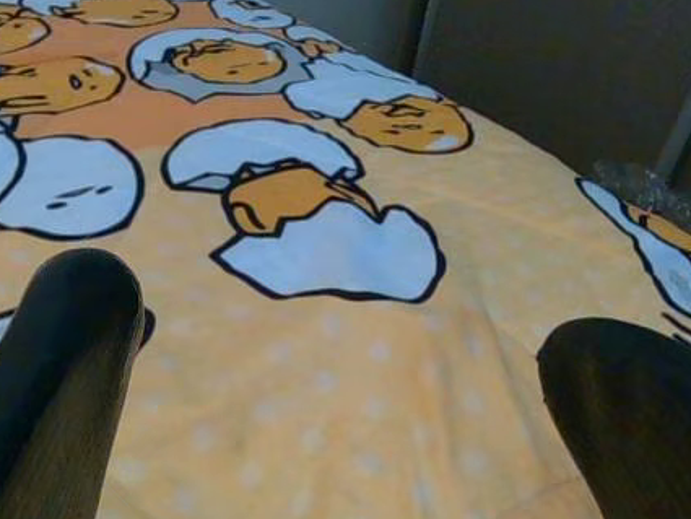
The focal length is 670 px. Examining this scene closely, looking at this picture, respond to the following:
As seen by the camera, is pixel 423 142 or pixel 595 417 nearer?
pixel 595 417

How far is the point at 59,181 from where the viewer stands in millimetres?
406

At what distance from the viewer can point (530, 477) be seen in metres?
0.27

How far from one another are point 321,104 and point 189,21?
267mm

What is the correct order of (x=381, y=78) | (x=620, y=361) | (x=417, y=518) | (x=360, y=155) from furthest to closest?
(x=381, y=78) → (x=360, y=155) → (x=417, y=518) → (x=620, y=361)

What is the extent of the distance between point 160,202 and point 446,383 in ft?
0.68

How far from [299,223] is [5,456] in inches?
13.47

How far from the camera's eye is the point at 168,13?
758 millimetres

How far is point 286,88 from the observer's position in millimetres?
596

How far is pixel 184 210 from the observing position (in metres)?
0.39

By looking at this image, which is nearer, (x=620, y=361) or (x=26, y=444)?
(x=26, y=444)

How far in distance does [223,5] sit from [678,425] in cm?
84.0

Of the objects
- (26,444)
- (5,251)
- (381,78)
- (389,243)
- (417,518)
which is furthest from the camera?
(381,78)

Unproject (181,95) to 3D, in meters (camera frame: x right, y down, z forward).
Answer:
(-0.137, -0.137, 0.550)

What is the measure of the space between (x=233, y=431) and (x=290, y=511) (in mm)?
40

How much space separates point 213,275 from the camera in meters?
0.34

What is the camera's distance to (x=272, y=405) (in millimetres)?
276

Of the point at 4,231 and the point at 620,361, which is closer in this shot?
the point at 620,361

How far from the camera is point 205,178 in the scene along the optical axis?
1.423 feet

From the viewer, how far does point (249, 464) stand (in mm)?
252

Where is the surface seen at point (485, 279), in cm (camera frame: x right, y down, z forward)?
(7.7, 1.1, 37.8)

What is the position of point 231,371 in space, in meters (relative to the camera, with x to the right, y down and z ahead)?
(-0.050, 0.049, 0.288)

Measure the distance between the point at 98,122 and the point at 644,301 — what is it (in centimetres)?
38.6
